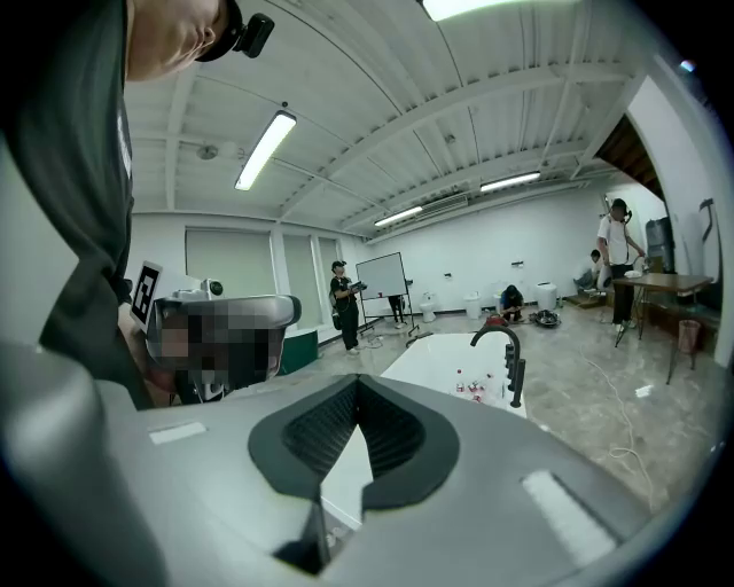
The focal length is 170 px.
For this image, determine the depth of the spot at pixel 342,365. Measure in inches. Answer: approx. 106.0 inches
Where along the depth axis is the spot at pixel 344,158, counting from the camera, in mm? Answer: approx. 2007 millimetres
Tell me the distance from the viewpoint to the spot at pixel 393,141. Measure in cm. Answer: approx. 188.8 centimetres
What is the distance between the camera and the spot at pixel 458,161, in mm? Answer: approx. 2358 millimetres
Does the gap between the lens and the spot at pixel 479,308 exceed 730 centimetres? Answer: no
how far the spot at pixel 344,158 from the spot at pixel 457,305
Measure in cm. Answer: approx. 439.7 centimetres
